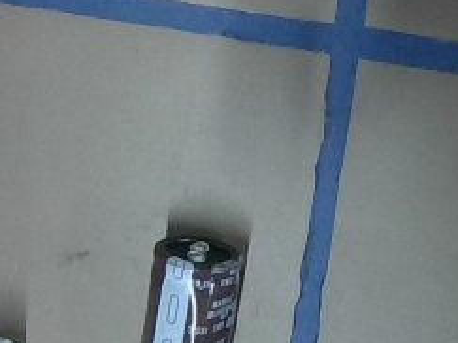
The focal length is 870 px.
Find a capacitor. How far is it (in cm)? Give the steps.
Location: (195, 272)
Opposite edges: (146, 316), (231, 328)
Size in pixels = sqrt((231 - 146)**2 + (328 - 316)**2) = 86 px
Real size ~ 2.9 cm
Depth = focal length * real size / size in pixels = 870 * 2.9 / 86 = 29.3 cm
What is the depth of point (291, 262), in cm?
31.1
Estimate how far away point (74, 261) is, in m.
0.315
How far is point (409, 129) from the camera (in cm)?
29.9
